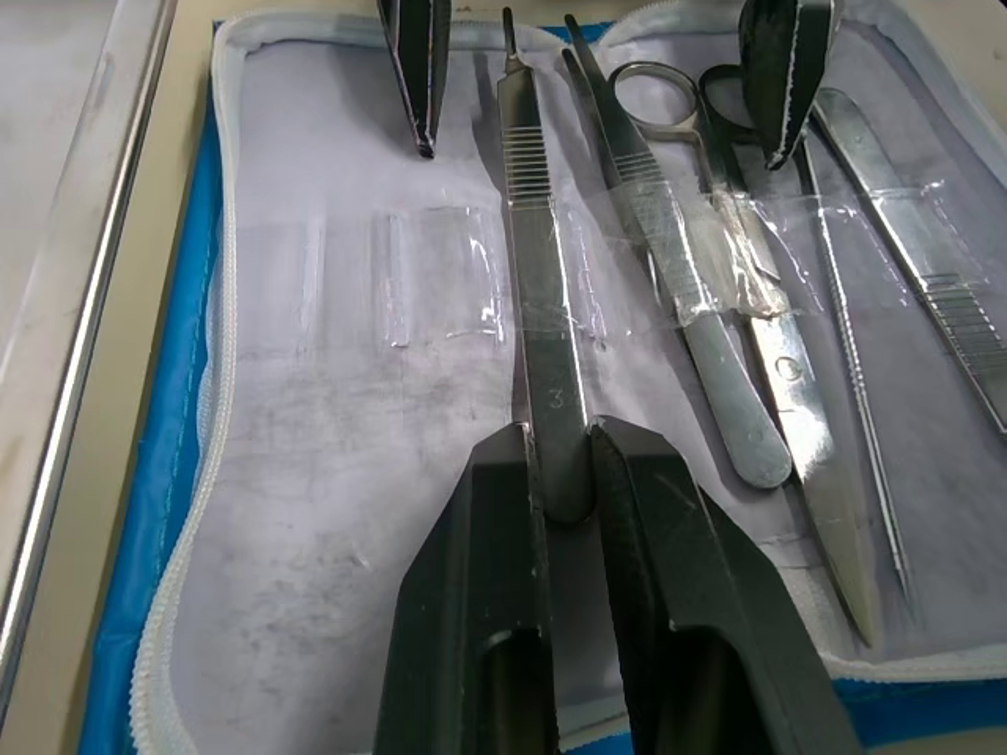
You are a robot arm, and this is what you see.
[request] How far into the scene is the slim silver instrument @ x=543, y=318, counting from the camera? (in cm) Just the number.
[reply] 11.7
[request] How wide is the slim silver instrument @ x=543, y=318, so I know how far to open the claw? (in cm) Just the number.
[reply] 1.0
